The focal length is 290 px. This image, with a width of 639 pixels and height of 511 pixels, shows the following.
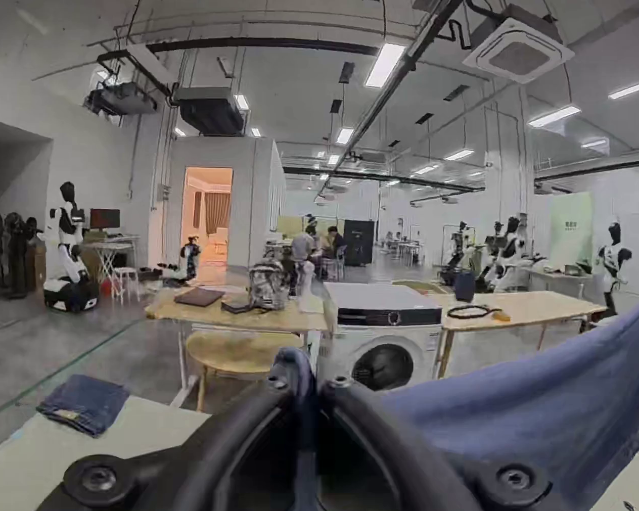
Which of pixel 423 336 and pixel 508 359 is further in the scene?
pixel 508 359

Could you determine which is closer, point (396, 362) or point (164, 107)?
point (396, 362)

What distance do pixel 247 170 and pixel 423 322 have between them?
557.1cm

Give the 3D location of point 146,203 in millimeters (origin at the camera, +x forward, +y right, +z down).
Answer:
(5182, -3577, -1038)

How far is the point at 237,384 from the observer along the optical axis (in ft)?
6.588

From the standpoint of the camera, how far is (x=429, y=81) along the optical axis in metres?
6.416

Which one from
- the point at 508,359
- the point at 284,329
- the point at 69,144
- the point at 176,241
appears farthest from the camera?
the point at 176,241

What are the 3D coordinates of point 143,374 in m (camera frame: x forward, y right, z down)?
(1.877, -1.362, 0.966)

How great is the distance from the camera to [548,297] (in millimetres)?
2107

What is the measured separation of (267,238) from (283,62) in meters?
4.484

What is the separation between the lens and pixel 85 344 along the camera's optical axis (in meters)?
2.049

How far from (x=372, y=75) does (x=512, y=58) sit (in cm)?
198.7

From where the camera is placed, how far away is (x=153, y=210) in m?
5.362

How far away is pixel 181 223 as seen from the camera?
19.694 ft

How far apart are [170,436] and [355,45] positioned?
438.7 cm

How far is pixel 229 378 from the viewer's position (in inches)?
81.89

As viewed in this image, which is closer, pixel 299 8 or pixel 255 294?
pixel 255 294

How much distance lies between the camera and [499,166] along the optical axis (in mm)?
5862

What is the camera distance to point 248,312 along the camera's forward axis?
1558 millimetres

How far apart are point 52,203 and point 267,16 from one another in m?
5.138

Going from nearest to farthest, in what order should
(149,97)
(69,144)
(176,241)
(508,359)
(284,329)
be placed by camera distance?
(284,329) → (508,359) → (69,144) → (149,97) → (176,241)

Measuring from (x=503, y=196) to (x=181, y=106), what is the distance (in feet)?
23.592

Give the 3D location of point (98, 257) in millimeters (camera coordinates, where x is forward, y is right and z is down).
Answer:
(3655, -3453, 92)
